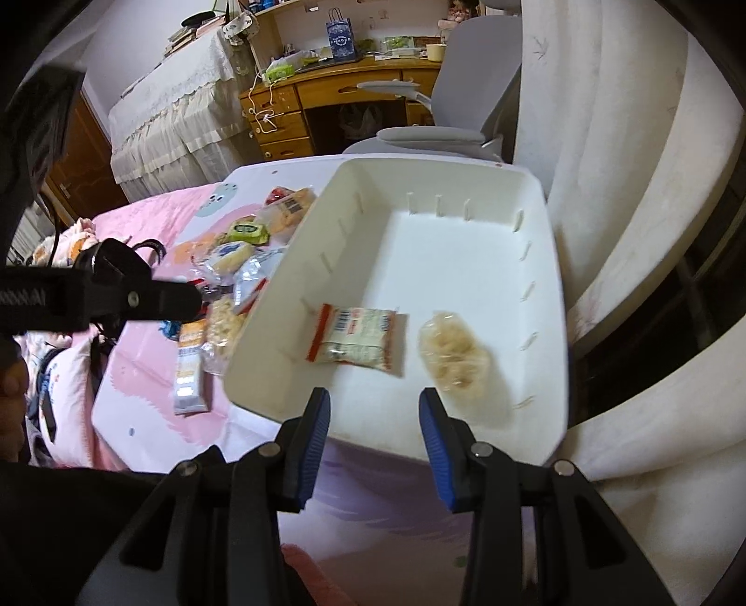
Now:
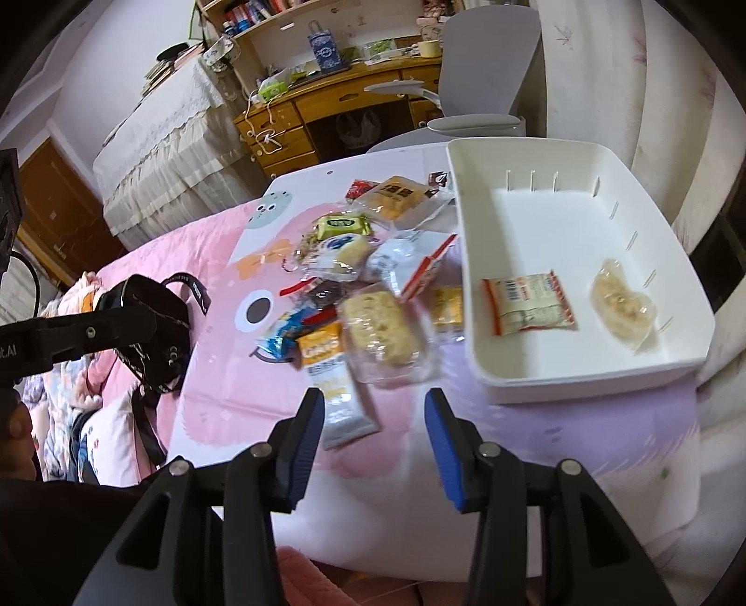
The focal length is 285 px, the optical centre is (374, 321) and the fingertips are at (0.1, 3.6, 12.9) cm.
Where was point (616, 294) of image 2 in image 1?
[444, 353]
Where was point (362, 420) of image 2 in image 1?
[197, 399]
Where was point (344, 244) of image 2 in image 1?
[229, 252]
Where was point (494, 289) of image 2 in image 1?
[331, 315]
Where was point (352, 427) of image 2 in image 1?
[191, 403]
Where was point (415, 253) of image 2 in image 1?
[258, 273]
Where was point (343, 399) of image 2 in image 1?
[191, 380]
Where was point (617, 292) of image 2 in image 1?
[447, 351]
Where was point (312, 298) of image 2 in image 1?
[203, 293]
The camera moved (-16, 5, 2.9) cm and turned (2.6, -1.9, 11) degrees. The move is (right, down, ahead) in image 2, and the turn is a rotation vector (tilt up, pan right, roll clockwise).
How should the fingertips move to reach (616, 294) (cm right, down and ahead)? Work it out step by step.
Same point in image 1: (444, 353)
Lens distortion: too large to triangulate
Depth ≈ 19.7 cm
Right of the camera ≈ 23.0 cm
Down from the camera ≈ -2.5 cm
From the fingertips = (right, down, depth) - fingertips = (23.0, -2.5, 19.7) - (0.1, 3.6, 12.9) = (22.9, -6.1, 6.8) cm
Between the fingers? no
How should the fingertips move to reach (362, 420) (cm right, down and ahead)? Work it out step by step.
Same point in image 1: (197, 399)
Lens distortion: too large to triangulate
Depth ≈ 24.4 cm
Right of the camera ≈ -1.1 cm
Down from the camera ≈ 8.9 cm
From the fingertips = (right, down, depth) - fingertips = (-1.1, 8.9, 24.4) - (0.1, 3.6, 12.9) = (-1.2, 5.3, 11.5) cm
Between the fingers? no
